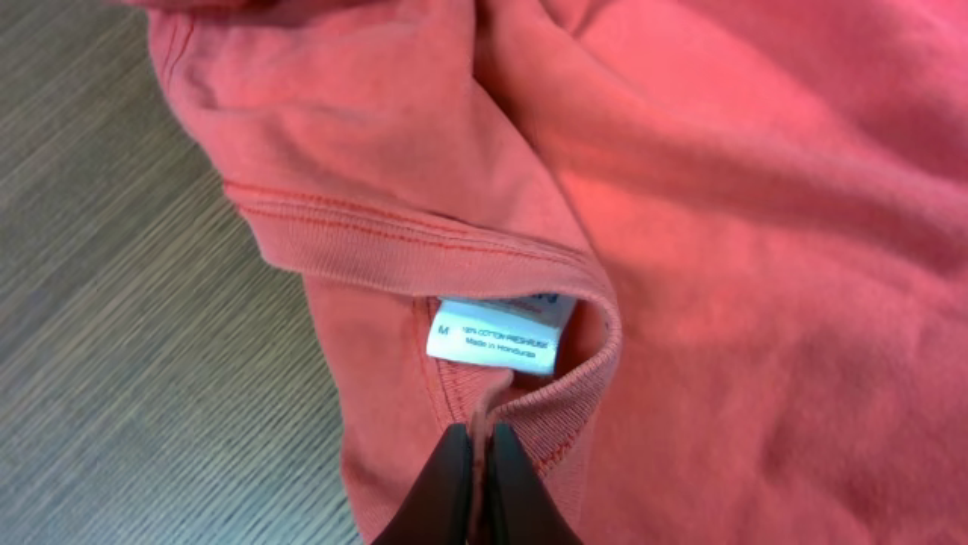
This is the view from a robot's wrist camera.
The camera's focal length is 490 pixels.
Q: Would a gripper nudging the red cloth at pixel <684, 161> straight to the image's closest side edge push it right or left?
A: Right.
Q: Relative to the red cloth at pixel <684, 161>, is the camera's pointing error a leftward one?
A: Yes.
